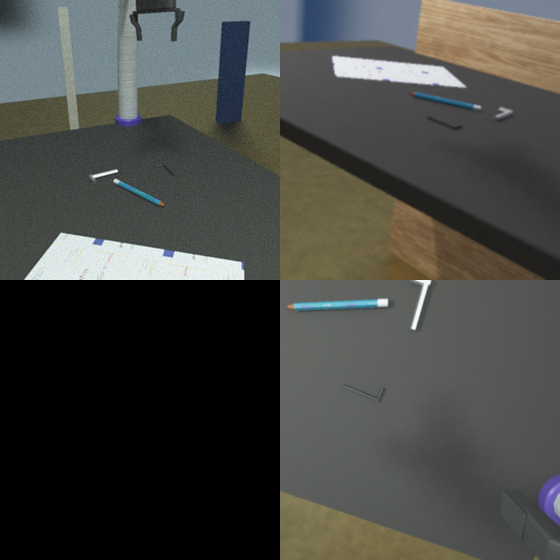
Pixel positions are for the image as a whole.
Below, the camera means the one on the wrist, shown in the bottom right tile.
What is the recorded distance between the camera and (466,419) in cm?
39.9

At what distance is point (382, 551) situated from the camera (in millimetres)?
1433

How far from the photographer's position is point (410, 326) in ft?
1.151

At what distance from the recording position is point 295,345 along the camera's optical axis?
1.121 ft

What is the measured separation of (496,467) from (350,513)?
26.0cm

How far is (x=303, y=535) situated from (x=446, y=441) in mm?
1359

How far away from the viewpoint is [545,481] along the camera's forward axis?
440 millimetres

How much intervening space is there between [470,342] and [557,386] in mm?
148

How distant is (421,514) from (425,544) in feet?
3.808

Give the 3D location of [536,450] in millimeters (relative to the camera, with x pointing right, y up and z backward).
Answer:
(181, -49, -424)

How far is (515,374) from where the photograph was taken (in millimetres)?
390

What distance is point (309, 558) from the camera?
1397 mm

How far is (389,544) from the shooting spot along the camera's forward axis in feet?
4.680

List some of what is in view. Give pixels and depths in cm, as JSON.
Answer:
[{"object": "hex key", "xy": [365, 394], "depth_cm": 36.7}, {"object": "pencil", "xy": [339, 305], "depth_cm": 32.8}]

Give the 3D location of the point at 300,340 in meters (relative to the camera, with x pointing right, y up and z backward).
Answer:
(-0.177, 0.118, -0.341)
